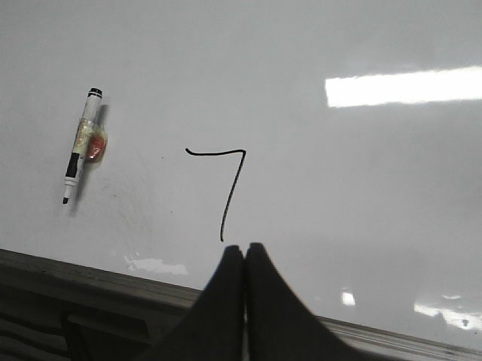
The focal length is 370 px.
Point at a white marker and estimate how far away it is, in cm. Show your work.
Pixel: (84, 129)
Edge pixels: (65, 203), (95, 89)
Size in the image = sqrt((95 - 65)**2 + (203 - 89)**2) = 118 px
Physical size ~ 13.4 cm
Distance from the camera = focal length * physical size / size in the image = 370 * 13.4 / 118 = 42.0 cm
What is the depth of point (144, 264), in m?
0.38
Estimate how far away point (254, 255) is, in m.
0.10
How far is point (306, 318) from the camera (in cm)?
7.3
